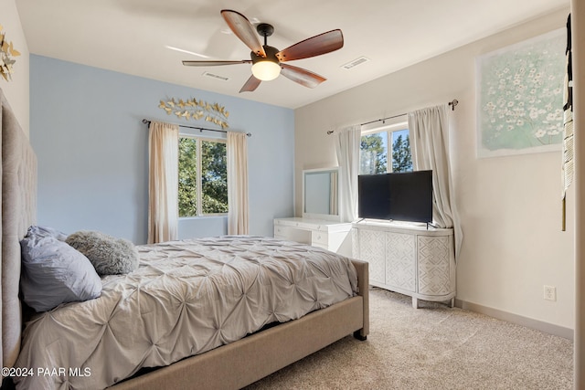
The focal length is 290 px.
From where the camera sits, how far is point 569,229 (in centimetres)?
238

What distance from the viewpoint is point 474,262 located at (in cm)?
303

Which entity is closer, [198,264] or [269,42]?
[198,264]

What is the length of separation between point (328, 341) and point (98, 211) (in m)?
3.15

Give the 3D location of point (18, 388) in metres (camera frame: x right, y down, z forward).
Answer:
(-1.07, 0.76, 1.14)

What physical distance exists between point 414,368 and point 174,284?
173 cm

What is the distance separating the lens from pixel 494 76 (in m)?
2.86

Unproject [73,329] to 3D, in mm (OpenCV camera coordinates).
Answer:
(-966, 593, 1278)

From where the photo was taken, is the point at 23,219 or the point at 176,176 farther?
the point at 176,176

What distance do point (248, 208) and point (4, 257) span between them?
3644 millimetres

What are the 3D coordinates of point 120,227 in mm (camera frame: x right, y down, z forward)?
(-2214, 423, 3725)

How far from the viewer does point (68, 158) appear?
134 inches

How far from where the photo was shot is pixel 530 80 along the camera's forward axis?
263cm

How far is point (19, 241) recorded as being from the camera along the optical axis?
131 cm

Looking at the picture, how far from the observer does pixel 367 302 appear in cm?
248

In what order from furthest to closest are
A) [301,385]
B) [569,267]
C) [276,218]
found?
[276,218] → [569,267] → [301,385]

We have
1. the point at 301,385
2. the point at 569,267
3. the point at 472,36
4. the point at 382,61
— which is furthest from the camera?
the point at 382,61

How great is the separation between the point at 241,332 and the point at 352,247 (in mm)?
2565

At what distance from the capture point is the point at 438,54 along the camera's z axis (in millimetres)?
3283

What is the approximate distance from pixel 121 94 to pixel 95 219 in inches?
64.1

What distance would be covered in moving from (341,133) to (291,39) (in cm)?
179

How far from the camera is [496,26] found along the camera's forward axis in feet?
9.04

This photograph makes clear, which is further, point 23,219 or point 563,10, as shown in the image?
point 563,10
